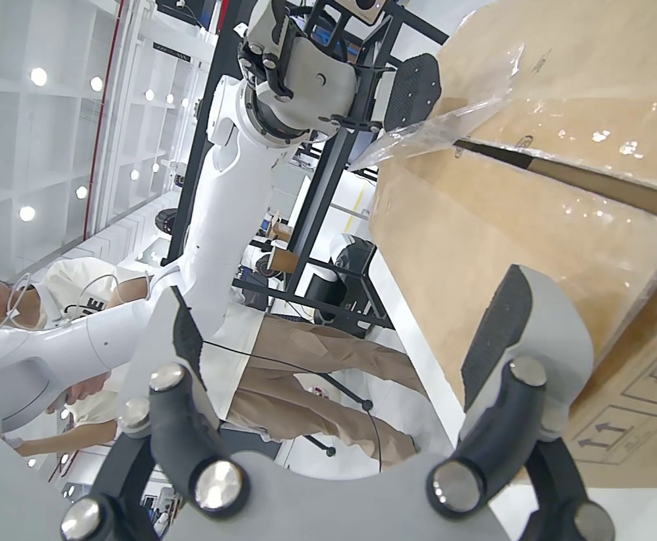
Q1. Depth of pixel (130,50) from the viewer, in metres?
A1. It's roughly 4.333 metres from the lens.

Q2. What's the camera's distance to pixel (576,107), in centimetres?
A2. That's 12.6 centimetres.

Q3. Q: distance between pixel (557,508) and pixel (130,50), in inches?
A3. That's roughly 236.0 inches.

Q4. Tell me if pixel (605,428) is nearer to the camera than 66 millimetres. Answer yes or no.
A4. No.

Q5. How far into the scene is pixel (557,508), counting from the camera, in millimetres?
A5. 64 millimetres or so.

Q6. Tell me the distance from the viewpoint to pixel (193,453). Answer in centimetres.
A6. I'd estimate 6.6 centimetres.

